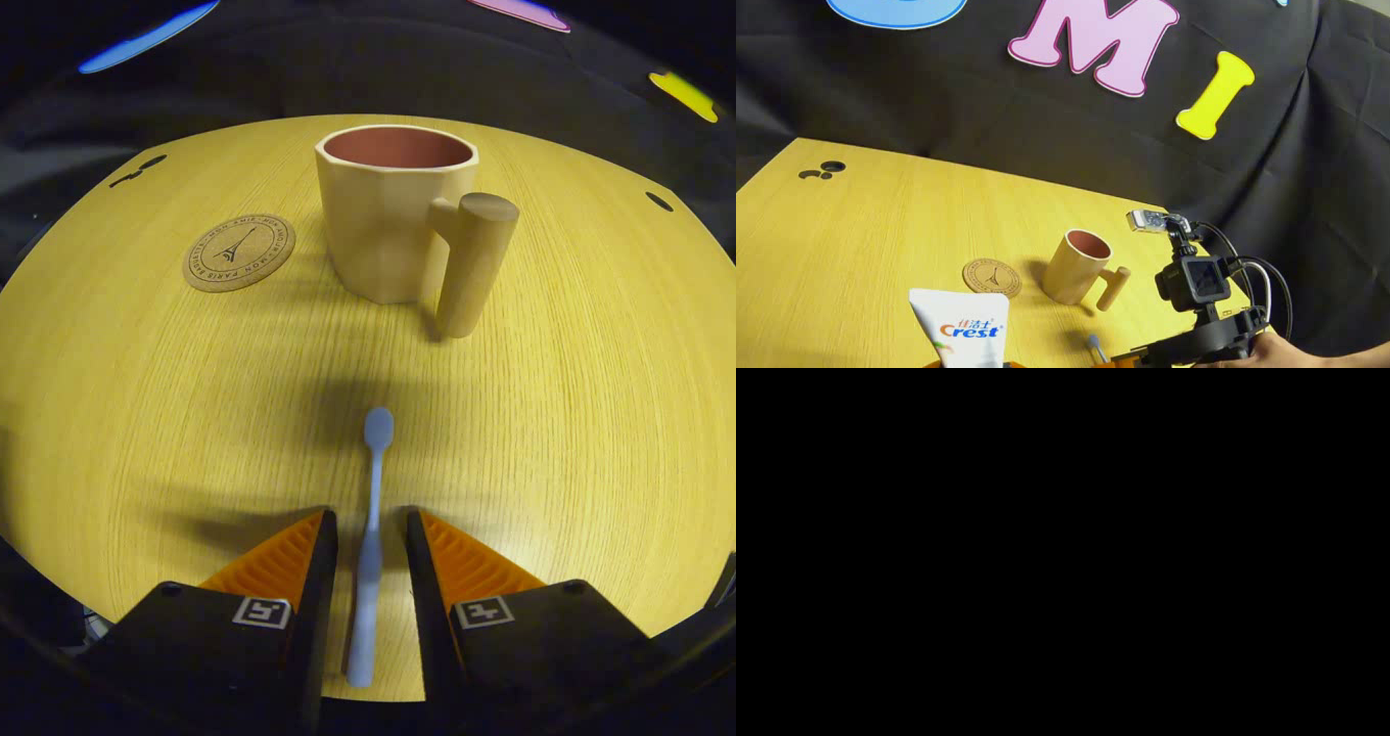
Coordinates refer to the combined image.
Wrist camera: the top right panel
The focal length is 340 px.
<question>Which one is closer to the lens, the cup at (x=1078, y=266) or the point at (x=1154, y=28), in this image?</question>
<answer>I'd say the cup at (x=1078, y=266).</answer>
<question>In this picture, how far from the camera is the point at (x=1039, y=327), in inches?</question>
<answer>Roughly 16.1 inches from the viewpoint.</answer>
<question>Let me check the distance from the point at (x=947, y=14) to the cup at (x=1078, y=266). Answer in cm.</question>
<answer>It's about 56.4 centimetres.</answer>
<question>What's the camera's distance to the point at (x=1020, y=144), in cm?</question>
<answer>The depth is 80.2 centimetres.</answer>
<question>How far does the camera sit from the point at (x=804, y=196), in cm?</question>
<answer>It's 44.4 centimetres away.</answer>
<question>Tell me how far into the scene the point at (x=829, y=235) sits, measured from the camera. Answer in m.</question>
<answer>Somewhere near 0.395 metres.</answer>
